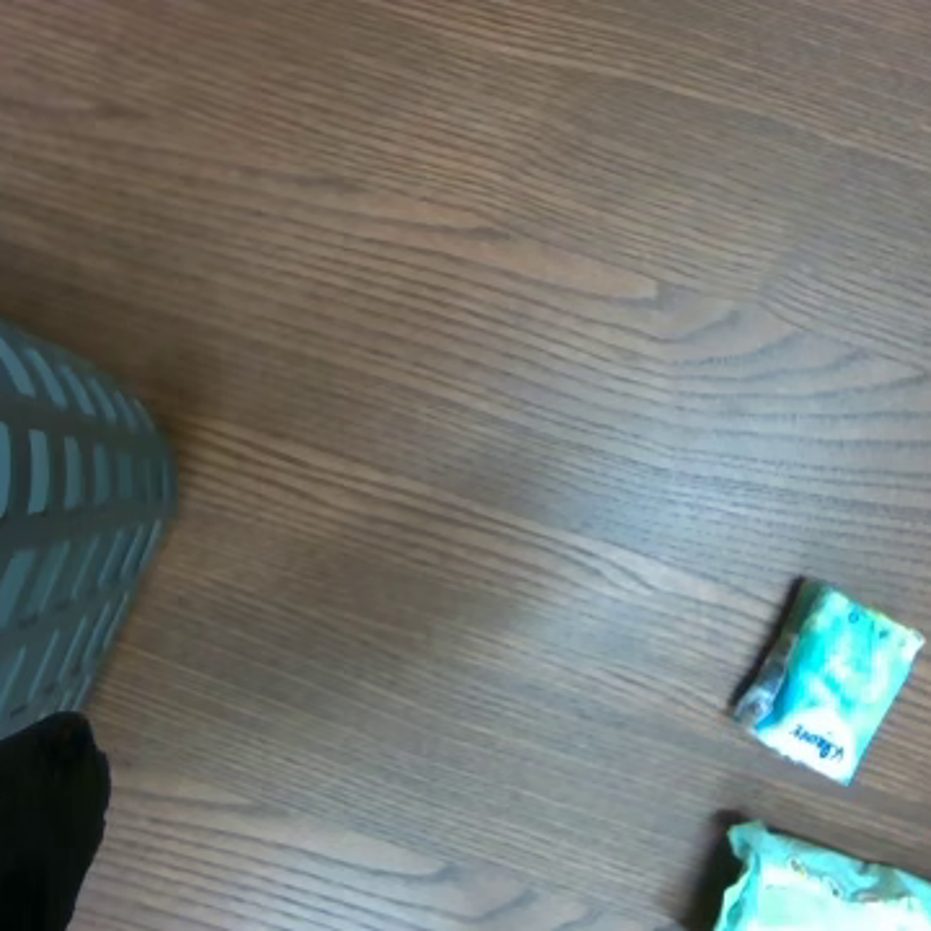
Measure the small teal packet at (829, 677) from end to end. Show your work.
Real size ~ 7.0 cm
Edge pixels: (788, 755), (866, 609)
Size in the image = sqrt((866 - 788)**2 + (755 - 609)**2) = 166 px
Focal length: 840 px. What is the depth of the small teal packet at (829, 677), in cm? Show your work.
Distance from the camera = focal length * real size / size in the image = 840 * 7.0 / 166 = 35.4 cm
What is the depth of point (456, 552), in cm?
38.4
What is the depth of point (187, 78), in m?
0.386
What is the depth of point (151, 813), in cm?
38.0
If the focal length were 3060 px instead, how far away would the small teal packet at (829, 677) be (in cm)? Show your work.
Distance from the camera = focal length * real size / size in the image = 3060 * 7.0 / 166 = 129.0 cm
